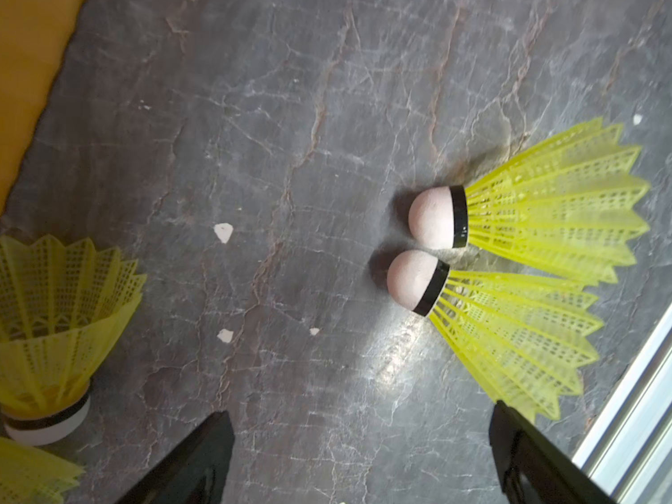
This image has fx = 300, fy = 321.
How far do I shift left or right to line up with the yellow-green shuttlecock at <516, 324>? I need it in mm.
61 mm to the right

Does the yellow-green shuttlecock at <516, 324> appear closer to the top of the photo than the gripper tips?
yes

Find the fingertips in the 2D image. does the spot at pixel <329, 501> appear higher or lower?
lower

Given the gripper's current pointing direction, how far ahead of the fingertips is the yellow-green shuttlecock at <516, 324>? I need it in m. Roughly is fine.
0.03 m

